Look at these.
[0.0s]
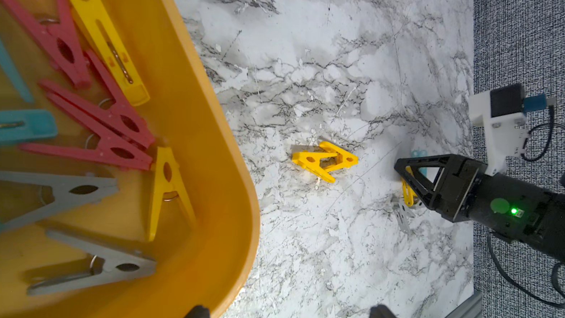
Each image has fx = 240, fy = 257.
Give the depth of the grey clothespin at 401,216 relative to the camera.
34.7 centimeters
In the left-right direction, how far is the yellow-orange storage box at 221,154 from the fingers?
left: 3.3 centimeters
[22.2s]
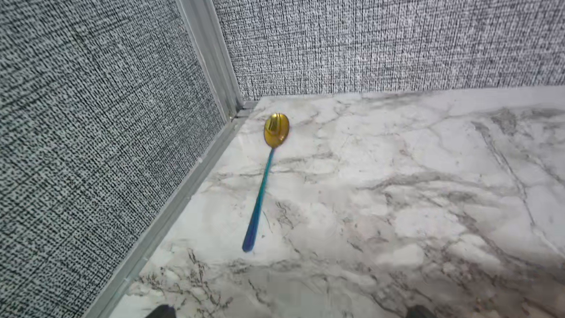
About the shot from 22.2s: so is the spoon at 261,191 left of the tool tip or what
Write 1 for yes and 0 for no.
1
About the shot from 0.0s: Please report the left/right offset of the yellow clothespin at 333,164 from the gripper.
right: 5.3 centimeters
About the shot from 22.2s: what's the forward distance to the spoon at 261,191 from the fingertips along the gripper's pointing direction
17.1 centimeters
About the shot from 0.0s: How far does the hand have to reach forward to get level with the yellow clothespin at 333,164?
17.3 centimeters
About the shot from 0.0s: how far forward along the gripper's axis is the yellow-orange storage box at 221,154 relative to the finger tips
5.7 centimeters
